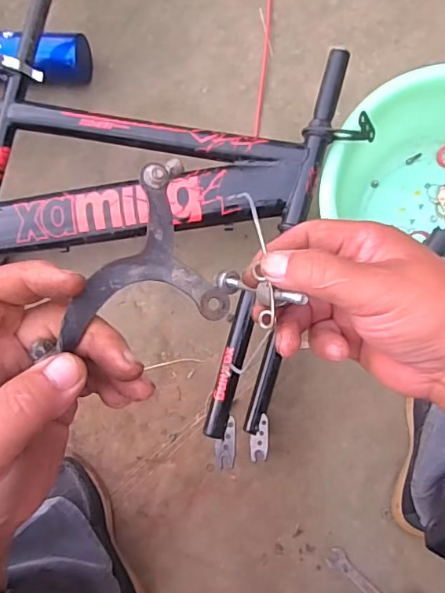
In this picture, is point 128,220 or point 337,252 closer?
point 337,252

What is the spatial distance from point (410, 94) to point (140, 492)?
27.99 inches

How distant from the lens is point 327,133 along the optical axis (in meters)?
0.700

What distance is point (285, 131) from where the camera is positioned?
0.843 metres

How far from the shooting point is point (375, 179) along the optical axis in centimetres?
81.4

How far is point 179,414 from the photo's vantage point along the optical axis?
0.774 meters

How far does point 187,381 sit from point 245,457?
0.147 m

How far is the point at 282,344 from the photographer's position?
281 millimetres

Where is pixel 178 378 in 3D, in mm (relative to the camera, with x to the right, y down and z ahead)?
(-68, 133, 788)

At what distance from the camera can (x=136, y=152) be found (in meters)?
0.851

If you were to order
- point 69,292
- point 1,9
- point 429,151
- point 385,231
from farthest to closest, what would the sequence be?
point 1,9
point 429,151
point 385,231
point 69,292

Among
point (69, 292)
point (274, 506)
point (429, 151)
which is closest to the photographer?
point (69, 292)

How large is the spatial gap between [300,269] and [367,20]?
0.775 metres

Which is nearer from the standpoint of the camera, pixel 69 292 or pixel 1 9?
pixel 69 292

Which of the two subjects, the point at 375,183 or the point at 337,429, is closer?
the point at 337,429

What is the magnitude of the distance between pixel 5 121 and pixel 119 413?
454 millimetres

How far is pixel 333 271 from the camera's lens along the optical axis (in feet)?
0.820

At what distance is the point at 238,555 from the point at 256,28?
83.2 cm

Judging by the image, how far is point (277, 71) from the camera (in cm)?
86.8

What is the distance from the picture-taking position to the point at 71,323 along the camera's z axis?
238 millimetres

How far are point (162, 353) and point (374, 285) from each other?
0.583m

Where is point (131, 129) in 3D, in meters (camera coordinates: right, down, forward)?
(-0.125, -0.223, 0.740)

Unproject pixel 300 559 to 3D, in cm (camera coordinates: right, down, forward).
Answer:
(11.3, 38.8, 70.5)
